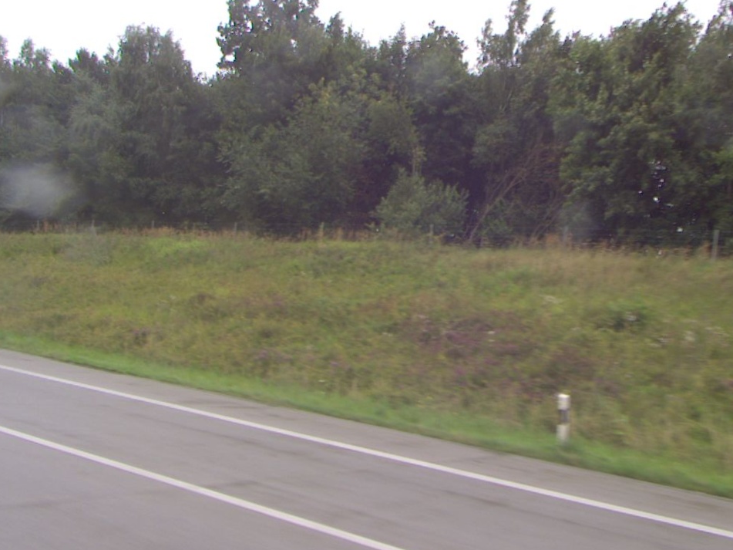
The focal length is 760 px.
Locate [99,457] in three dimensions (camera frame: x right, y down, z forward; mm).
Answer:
(-2691, 1785, 7922)

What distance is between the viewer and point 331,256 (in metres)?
29.4

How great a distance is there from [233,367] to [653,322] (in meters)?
11.4

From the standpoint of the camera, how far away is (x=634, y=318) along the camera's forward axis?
62.8 ft

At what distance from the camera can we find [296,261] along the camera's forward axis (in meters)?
29.7

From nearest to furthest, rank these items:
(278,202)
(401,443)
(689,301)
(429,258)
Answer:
(401,443)
(689,301)
(429,258)
(278,202)

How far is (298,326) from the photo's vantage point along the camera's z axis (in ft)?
75.6

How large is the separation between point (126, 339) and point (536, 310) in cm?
1290

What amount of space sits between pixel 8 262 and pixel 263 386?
26.8 metres

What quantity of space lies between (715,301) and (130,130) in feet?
148

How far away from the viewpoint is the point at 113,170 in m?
51.9

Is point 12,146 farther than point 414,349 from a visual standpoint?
Yes

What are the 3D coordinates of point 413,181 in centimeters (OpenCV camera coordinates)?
(258, -474, 4106)

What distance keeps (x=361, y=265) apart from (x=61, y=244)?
59.8 feet

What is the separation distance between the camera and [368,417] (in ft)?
46.4

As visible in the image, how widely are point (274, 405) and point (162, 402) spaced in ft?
8.62

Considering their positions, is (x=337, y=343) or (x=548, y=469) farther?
(x=337, y=343)

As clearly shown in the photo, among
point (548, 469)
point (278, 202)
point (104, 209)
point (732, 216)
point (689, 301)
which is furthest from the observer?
point (104, 209)

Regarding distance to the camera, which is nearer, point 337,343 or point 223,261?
point 337,343

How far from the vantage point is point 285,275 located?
29229mm

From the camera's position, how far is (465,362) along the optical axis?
19.4 m

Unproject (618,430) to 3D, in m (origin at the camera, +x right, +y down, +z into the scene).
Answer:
(5.05, 2.96, 14.62)

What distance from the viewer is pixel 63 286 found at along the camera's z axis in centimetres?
3269
